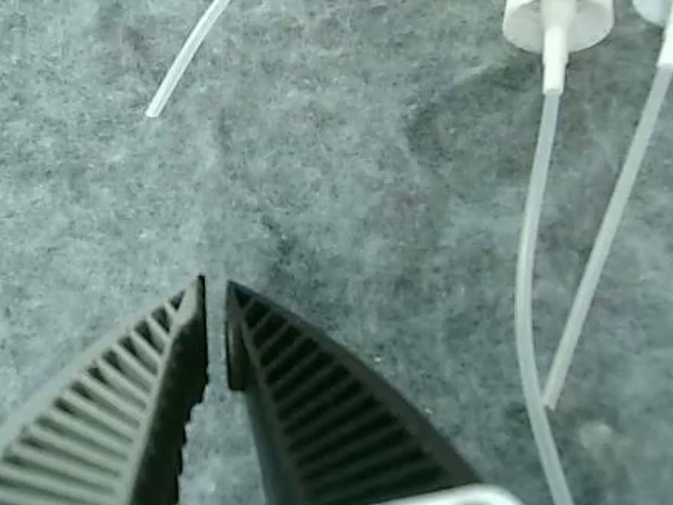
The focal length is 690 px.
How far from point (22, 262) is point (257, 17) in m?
0.082

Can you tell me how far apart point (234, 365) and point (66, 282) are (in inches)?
2.27

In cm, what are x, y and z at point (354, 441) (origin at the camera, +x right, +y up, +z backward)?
(0.2, -2.5, -9.5)

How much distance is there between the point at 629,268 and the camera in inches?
6.31

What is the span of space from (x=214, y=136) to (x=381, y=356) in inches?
2.53

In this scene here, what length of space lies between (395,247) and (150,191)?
2.32 inches

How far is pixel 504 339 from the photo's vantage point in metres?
0.157

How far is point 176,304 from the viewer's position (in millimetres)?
129

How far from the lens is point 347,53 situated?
0.550 ft

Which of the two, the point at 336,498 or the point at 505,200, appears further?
the point at 505,200

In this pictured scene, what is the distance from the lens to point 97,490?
0.279 feet

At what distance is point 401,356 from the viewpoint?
155 millimetres

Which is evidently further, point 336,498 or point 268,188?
point 268,188

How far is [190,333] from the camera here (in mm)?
120

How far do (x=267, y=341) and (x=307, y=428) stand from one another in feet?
0.089

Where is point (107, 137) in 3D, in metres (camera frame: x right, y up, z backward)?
(-0.055, 0.028, -0.162)

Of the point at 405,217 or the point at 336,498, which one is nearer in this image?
the point at 336,498

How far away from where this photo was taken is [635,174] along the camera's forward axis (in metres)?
0.164

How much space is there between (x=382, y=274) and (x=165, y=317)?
0.179ft

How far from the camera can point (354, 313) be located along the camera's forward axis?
15.7cm

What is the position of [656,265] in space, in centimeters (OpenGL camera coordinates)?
(7.1, -0.3, -16.1)
